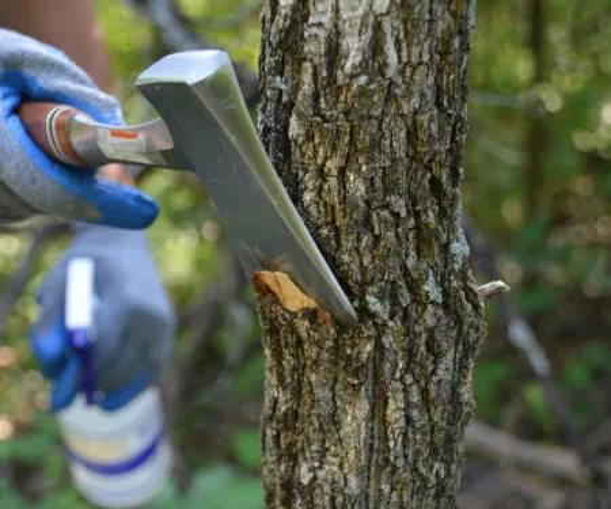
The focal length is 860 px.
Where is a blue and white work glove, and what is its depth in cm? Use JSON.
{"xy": [113, 319], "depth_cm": 69.1}
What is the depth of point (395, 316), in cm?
38.7
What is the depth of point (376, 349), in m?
0.39
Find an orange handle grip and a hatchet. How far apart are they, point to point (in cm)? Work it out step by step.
Orange handle grip: at (50, 129), depth ≈ 40.5 cm
Hatchet: at (212, 156), depth ≈ 34.3 cm
Difference in the image plane ≈ 8.5 cm
Depth difference = 40.5 - 34.3 = 6.2 cm
Straight-line distance = √(difference in the image plane² + depth difference²) = √(8.5² + 6.2²) = 10.5 cm
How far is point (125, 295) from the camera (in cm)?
69.2
